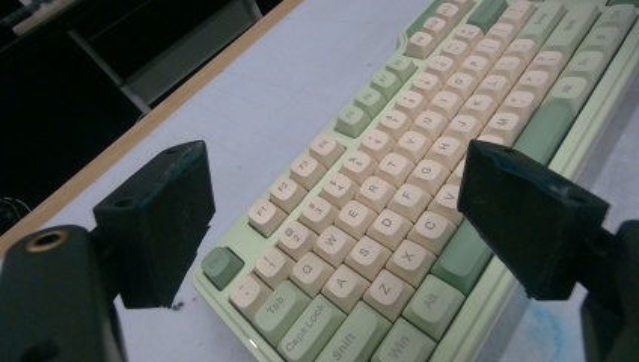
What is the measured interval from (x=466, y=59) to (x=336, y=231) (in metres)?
0.147

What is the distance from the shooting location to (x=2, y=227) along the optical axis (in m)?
1.318

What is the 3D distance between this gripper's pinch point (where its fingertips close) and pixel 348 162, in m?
0.087

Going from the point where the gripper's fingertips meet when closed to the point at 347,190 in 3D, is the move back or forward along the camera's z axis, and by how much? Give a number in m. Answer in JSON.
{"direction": "forward", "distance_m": 0.077}

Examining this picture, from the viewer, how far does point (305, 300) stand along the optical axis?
159mm

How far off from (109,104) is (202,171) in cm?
166.6

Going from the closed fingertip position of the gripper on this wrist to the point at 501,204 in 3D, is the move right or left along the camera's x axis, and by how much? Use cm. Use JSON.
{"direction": "right", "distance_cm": 4.3}

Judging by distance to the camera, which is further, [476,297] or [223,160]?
[223,160]

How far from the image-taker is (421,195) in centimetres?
16.9

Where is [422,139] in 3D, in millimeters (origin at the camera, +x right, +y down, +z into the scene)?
(60, -24, 190)

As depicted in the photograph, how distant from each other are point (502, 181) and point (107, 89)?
1696 millimetres

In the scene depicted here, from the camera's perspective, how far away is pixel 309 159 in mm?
203

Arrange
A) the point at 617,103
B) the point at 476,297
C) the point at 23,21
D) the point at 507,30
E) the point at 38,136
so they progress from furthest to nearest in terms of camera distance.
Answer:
the point at 38,136 > the point at 23,21 > the point at 507,30 > the point at 617,103 > the point at 476,297

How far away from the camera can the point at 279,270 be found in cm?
16.8

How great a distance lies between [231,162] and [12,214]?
164.0 centimetres

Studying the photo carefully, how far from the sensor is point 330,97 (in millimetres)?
303

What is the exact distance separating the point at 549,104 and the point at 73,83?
65.94 inches

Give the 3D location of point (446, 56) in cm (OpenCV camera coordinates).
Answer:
(8.8, -8.7, 22.6)

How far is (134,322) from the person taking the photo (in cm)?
22.3

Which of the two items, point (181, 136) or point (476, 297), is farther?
point (181, 136)

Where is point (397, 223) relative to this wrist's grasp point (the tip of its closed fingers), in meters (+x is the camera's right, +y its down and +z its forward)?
(0.034, 0.026, 0.056)

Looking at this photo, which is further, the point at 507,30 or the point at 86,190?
the point at 86,190

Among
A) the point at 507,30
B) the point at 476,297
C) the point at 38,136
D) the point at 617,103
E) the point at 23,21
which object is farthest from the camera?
the point at 38,136

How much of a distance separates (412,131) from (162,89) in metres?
1.621

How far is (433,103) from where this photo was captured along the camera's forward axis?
8.05 inches

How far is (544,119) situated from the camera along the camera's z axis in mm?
173

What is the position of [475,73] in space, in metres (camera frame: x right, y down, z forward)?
(0.100, -0.070, 0.210)
